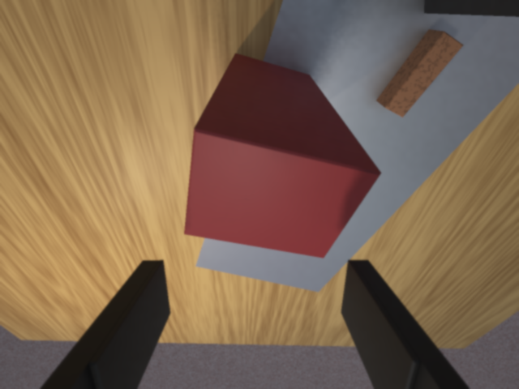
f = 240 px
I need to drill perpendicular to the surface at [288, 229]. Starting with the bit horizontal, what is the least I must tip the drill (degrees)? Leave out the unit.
90
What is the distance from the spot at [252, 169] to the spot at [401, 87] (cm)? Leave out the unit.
18.9
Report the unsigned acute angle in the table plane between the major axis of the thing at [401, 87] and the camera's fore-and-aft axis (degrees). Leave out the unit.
25
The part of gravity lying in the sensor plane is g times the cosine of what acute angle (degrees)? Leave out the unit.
52
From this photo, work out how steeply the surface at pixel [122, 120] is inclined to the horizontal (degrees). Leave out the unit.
0
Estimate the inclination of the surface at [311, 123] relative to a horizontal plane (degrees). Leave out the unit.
90
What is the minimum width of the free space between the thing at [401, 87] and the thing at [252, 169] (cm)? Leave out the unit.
7.0
